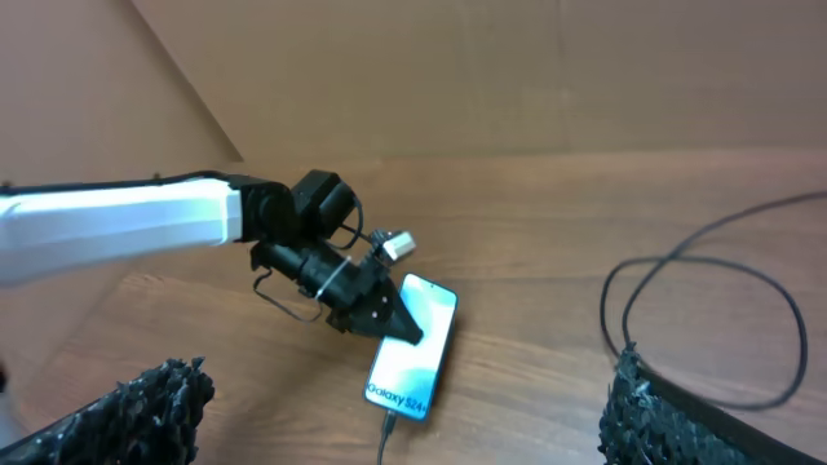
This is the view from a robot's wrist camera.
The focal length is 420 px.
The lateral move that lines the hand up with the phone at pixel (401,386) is 0.011 metres left.
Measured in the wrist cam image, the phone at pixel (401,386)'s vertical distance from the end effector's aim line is 0.271 metres down.
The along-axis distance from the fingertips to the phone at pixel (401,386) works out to 0.271 metres.
